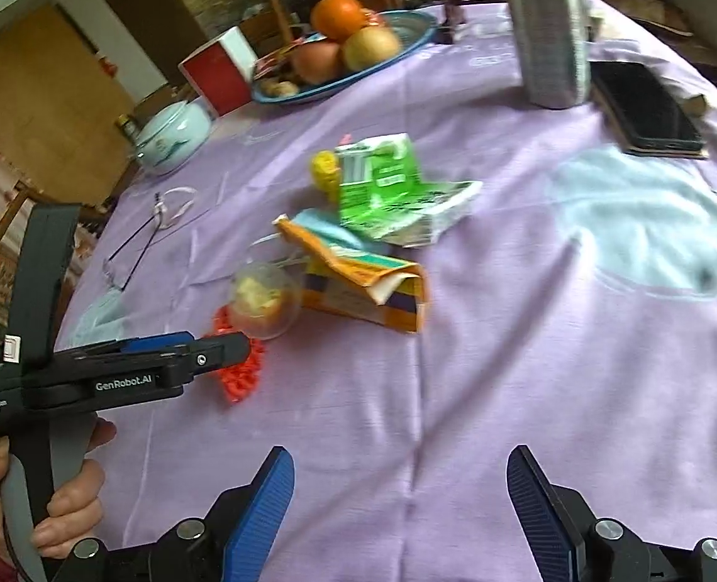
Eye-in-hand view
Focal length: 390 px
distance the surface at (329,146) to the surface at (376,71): 15 cm
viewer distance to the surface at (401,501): 18 cm
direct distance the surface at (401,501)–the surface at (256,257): 24 cm
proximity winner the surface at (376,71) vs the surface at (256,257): the surface at (256,257)
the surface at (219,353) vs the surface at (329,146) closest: the surface at (219,353)
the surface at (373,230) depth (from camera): 26 cm
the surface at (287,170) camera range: 41 cm
